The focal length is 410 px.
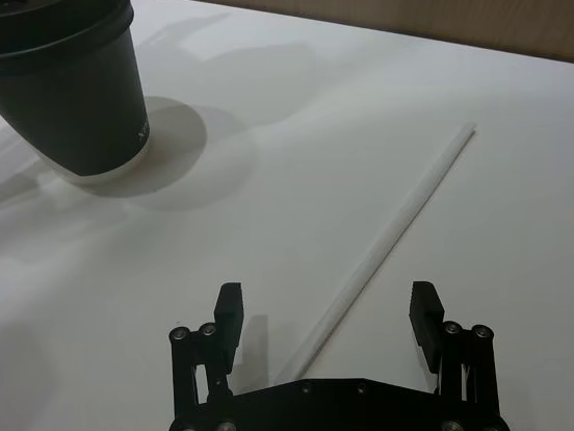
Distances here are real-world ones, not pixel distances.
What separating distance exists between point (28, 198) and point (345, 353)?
20.4 centimetres

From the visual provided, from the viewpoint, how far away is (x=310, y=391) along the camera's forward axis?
4.52 inches

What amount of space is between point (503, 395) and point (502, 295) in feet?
0.166

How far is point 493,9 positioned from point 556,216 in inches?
7.29

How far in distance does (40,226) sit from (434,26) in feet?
1.101

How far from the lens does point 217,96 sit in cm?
30.4

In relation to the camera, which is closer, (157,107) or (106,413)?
(106,413)

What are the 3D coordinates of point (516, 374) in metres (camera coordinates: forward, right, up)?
(0.187, 0.107, -0.074)

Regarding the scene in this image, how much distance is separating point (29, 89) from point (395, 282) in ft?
0.644

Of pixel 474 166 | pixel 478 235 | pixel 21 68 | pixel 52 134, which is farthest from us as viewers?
pixel 474 166

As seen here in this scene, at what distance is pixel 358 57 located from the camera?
1.091 feet

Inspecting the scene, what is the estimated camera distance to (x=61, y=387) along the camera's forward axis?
0.184m

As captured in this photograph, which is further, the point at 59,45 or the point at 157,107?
the point at 157,107

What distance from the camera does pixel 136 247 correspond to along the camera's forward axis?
22.7 centimetres

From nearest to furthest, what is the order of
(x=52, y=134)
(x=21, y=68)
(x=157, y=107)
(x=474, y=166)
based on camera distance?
(x=21, y=68), (x=52, y=134), (x=474, y=166), (x=157, y=107)

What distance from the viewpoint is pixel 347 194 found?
0.818ft

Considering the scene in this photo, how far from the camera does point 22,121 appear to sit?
200 millimetres

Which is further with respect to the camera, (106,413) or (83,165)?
(83,165)

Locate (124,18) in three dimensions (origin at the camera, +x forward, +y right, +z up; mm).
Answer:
(189, -76, 92)

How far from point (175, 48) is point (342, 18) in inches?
5.98

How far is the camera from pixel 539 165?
10.37 inches

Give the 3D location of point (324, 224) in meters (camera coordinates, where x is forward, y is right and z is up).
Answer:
(0.236, 0.022, -0.005)

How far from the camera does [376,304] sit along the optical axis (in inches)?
8.18
